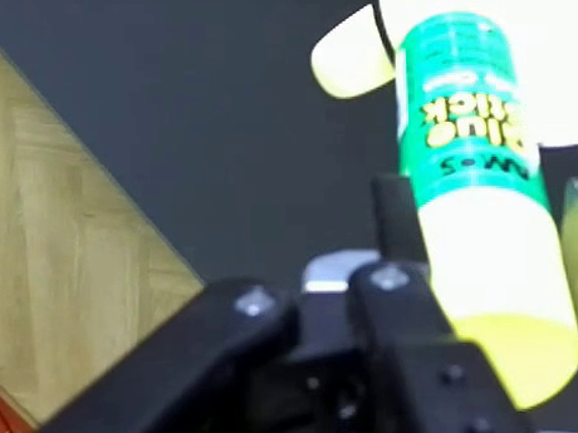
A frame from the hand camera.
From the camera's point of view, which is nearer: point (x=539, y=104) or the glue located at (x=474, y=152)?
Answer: That would be the glue located at (x=474, y=152).
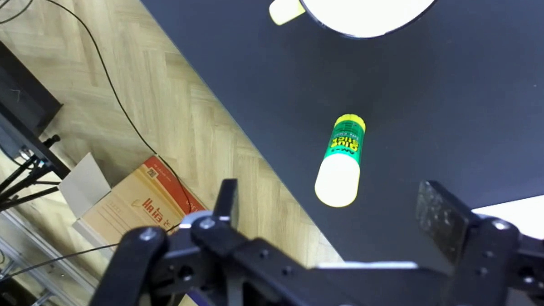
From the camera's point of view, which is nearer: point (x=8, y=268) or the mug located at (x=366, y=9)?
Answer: That would be the mug located at (x=366, y=9).
